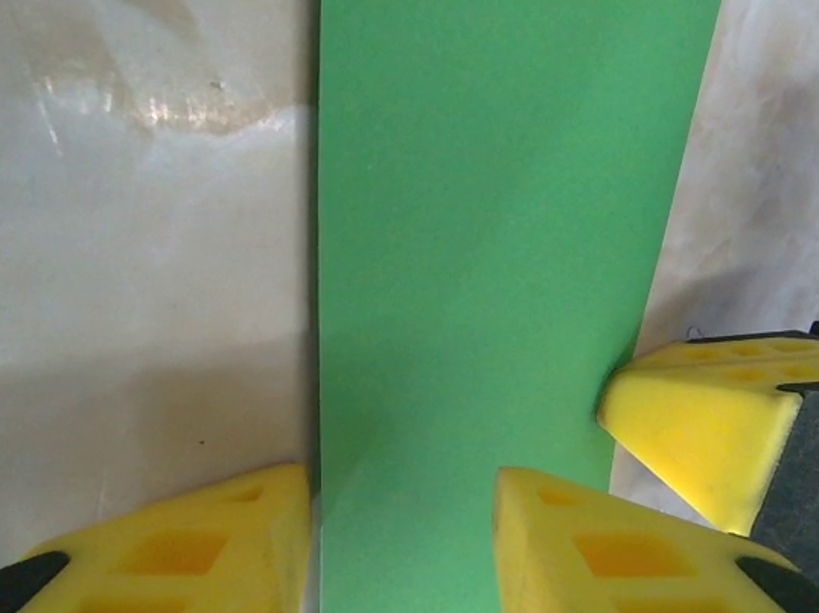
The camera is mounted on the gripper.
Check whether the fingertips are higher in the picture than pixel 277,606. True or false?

true

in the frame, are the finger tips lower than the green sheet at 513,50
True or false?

true

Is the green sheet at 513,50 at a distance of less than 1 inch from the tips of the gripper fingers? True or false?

false

